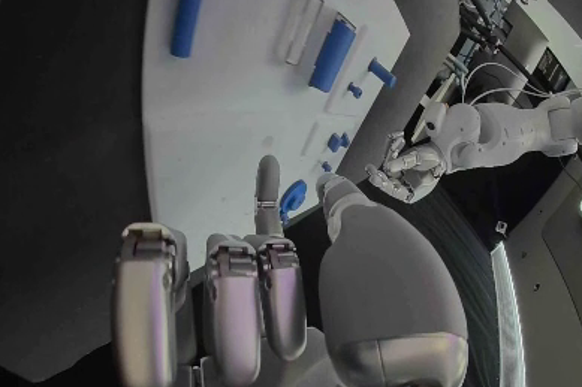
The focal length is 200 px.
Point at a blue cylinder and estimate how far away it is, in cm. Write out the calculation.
Pixel: (332, 53)
Opposite edges: (317, 87), (348, 21)
Span in the image = sqrt((348 - 317)**2 + (87 - 21)**2) = 73 px
Real span ~ 6.2 cm
Depth = focal length * real span / span in the image = 200 * 6.2 / 73 = 17.0 cm
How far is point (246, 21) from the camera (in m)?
0.122
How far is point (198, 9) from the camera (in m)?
0.085
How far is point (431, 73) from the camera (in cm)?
54.4
